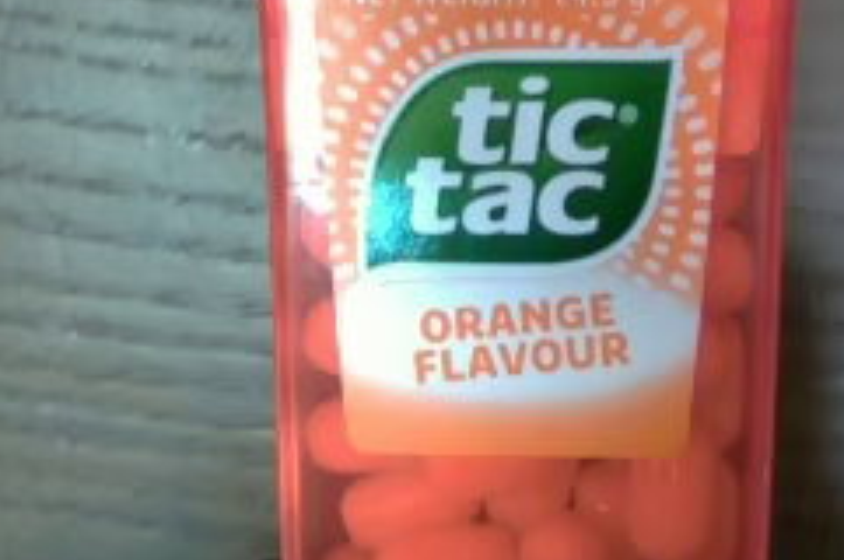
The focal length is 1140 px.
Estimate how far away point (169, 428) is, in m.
0.098
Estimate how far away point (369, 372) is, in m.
0.078
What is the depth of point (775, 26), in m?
0.075
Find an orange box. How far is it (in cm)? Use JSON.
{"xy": [530, 78], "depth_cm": 7.4}
